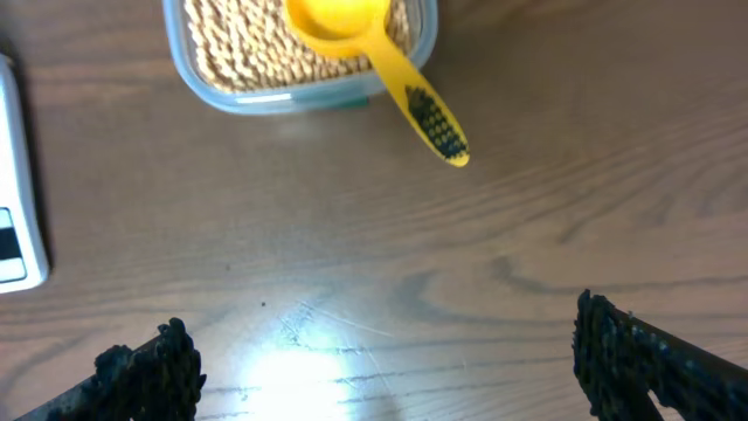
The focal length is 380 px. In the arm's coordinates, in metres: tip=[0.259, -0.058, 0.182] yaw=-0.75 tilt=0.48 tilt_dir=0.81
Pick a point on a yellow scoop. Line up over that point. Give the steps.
Yellow scoop: pixel (339, 25)
Going straight down, the gripper lands at: (370, 267)
Offset right in the image ≈ -0.021 m
Offset up in the image ≈ 0.160 m
Image right, in the arm's axes = (cos(yaw), sin(yaw)) = (cos(-0.75), sin(-0.75)) = (0.732, -0.682)
Image up, in the arm's axes = (-sin(yaw), cos(yaw)) = (0.682, 0.732)
Move = offset right × image right + offset up × image up = -0.021 × (0.732, -0.682) + 0.160 × (0.682, 0.732) = (0.094, 0.131) m
Goal = tip + move = (0.259, -0.058) + (0.094, 0.131) = (0.353, 0.073) m
Distance to move = √(0.094² + 0.131²) = 0.161 m
Lined up before the move (within 0.02 m)? 0.161 ≥ 0.02, so no
